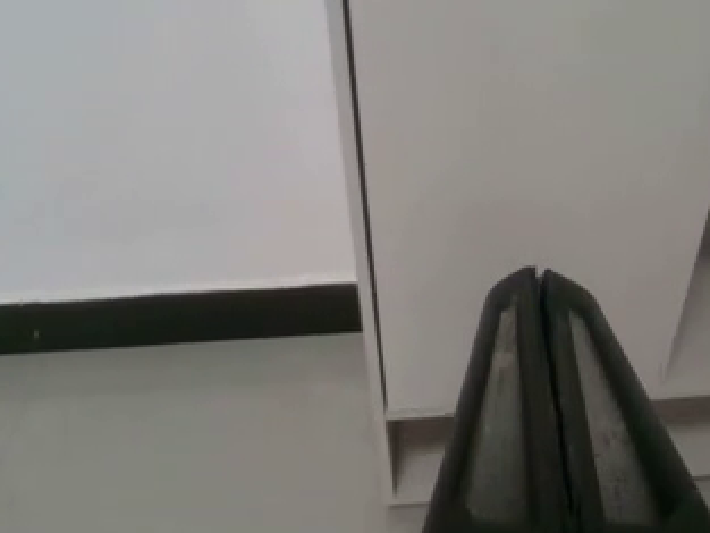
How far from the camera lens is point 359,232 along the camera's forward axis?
1.810 feet

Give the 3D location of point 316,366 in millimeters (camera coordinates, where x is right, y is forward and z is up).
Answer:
(-47, 996, -134)

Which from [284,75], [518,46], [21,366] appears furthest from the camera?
[21,366]

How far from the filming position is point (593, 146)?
20.78 inches

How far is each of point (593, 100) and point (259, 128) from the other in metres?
0.464

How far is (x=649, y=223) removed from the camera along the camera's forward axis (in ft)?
1.874

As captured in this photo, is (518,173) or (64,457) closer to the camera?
(518,173)

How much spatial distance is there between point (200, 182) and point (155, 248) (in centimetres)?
11.6

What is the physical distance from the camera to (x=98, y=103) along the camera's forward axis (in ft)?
2.865

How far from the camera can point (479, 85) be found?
49.5cm

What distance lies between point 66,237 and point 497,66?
66.2 centimetres

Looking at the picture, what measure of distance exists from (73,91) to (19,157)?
112 mm

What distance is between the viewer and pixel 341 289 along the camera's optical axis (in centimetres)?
99.9

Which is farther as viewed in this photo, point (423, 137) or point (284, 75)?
point (284, 75)

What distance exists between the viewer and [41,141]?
0.903 meters

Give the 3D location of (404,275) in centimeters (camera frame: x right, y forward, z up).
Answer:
(4.2, 58.8, -0.8)

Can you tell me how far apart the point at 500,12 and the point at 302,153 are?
0.455 metres

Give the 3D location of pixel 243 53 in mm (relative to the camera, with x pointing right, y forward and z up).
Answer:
(-111, 832, 224)

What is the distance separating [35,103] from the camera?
34.51 inches

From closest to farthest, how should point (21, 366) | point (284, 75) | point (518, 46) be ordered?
point (518, 46) → point (284, 75) → point (21, 366)

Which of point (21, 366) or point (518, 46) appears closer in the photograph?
point (518, 46)

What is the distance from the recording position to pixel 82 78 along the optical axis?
857 millimetres

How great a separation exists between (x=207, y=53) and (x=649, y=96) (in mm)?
496
